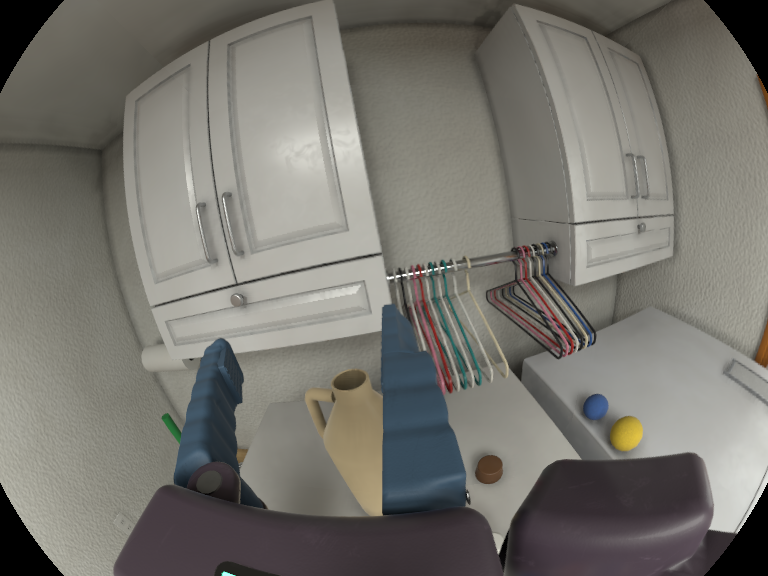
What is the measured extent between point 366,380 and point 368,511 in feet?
0.835

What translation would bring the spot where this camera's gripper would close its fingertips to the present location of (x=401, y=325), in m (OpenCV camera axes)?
(0.010, -0.006, -0.033)

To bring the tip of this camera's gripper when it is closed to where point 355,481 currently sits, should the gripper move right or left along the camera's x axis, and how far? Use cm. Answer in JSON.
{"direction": "left", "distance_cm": 3.7}

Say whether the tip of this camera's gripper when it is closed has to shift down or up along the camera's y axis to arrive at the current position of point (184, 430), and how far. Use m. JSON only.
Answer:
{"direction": "down", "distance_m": 0.033}

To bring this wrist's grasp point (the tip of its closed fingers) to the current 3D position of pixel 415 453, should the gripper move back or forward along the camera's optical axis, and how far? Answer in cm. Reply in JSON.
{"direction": "back", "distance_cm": 13.0}

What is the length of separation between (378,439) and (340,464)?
63mm

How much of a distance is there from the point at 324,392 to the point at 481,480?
1.017 ft

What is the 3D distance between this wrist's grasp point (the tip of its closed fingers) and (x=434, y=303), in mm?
669

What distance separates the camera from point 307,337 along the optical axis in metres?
0.511

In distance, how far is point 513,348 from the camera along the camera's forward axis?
91.1 cm

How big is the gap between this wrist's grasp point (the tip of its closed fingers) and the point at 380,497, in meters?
0.265

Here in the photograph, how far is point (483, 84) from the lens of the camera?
64.0 cm

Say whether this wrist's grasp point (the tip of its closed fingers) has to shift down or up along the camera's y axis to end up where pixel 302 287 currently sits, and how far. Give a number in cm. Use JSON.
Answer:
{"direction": "up", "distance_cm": 3.0}

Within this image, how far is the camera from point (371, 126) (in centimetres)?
67.6

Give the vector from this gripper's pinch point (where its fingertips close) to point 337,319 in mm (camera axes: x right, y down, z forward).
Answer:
(-93, 33, 314)

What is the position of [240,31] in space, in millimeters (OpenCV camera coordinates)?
(-323, -576, 310)

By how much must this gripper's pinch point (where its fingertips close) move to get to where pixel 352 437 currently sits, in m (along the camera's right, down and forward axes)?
(-0.036, 0.136, 0.061)

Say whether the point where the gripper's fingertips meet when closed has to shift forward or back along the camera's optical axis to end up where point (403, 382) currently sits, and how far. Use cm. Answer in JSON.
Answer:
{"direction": "back", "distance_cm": 9.6}

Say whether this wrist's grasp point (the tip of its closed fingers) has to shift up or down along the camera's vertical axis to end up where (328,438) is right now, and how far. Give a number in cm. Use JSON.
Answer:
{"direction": "down", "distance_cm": 15.3}

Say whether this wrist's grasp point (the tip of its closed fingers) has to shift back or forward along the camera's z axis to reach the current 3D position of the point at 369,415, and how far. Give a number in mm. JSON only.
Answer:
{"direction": "forward", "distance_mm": 70}
